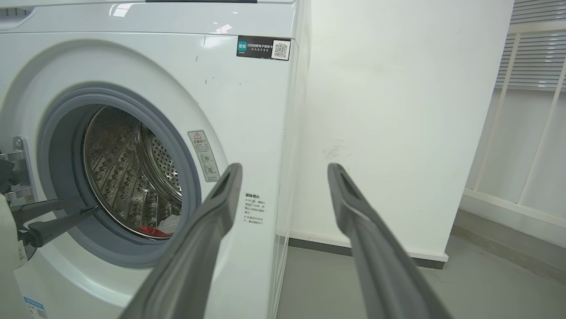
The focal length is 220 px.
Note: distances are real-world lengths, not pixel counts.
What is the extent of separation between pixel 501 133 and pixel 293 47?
1.546m

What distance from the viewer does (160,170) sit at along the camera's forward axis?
82.1 cm

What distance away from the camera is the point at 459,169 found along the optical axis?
2.801 ft

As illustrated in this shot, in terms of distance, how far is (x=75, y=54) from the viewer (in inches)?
13.04

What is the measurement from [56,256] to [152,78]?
0.460 m

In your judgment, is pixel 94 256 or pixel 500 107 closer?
pixel 94 256

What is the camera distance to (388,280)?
6.1 centimetres

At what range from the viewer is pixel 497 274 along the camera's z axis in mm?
934

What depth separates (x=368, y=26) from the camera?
2.641 feet

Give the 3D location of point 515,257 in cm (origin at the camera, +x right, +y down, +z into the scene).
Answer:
(118.5, 49.6, 102.8)

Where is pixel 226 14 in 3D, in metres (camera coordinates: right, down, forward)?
(-0.068, -0.181, 0.271)

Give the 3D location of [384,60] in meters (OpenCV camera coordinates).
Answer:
(0.394, -0.372, 0.821)

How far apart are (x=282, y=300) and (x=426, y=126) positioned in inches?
33.15

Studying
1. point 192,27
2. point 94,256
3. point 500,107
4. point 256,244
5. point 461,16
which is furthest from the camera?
point 500,107

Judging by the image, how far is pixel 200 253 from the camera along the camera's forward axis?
6.8 centimetres

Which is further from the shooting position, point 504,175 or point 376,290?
point 504,175

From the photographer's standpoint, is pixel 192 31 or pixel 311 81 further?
pixel 311 81

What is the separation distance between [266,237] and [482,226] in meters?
1.544

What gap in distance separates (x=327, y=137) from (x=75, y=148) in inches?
31.30

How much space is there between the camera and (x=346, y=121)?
895mm

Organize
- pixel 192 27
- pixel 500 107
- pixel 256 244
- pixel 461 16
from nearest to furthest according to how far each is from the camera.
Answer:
1. pixel 192 27
2. pixel 256 244
3. pixel 461 16
4. pixel 500 107

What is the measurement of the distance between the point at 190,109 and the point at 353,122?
718 mm

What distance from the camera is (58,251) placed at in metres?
0.449
